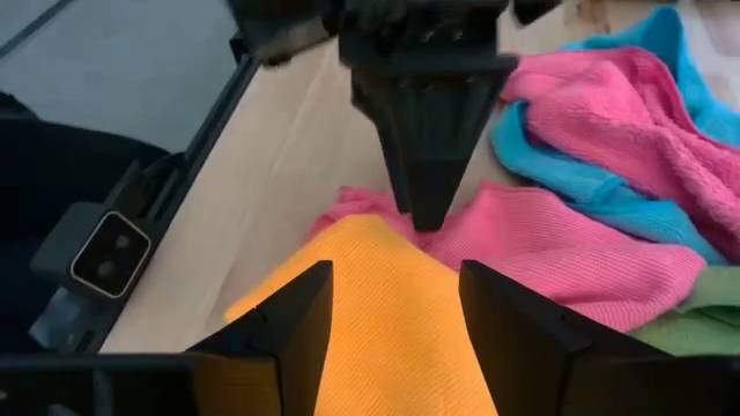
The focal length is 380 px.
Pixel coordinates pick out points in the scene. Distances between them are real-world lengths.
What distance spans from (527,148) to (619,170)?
60 millimetres

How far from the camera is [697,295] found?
0.172 meters

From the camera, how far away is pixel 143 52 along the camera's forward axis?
5.453ft

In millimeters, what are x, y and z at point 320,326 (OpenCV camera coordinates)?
(-10, 26, 85)

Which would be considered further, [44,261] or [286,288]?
[44,261]

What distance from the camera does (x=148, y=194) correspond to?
0.861ft

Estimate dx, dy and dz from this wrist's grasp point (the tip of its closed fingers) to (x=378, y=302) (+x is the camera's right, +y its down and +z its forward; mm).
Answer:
(-4, 28, 82)

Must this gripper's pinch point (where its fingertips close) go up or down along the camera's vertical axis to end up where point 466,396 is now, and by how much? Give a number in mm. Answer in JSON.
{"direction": "down", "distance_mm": 67}

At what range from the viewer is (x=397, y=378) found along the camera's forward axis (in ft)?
0.581

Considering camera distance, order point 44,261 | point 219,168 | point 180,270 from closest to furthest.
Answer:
point 44,261 → point 180,270 → point 219,168

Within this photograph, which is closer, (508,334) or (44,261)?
(508,334)

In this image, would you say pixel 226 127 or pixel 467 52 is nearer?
pixel 467 52

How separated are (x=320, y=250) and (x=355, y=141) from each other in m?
0.131

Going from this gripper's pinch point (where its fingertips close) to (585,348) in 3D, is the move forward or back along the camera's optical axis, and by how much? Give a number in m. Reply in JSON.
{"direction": "back", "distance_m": 0.050}

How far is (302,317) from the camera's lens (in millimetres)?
70

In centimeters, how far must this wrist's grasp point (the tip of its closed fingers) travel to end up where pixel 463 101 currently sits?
8.0

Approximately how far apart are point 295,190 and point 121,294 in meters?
0.131

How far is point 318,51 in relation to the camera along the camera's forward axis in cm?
37.2

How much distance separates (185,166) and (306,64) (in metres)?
0.152

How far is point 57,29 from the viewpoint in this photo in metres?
1.773

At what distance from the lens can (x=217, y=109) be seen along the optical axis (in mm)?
332

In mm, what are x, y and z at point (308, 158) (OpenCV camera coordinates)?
(-47, -41, 300)

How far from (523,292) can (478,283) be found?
1.2 centimetres

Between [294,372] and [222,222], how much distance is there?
0.226 meters

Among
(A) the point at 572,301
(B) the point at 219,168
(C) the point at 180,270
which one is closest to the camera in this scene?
(A) the point at 572,301

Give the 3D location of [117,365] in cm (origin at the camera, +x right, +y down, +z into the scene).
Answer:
(-2.3, 1.4, 3.4)

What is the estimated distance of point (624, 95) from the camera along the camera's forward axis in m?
0.263
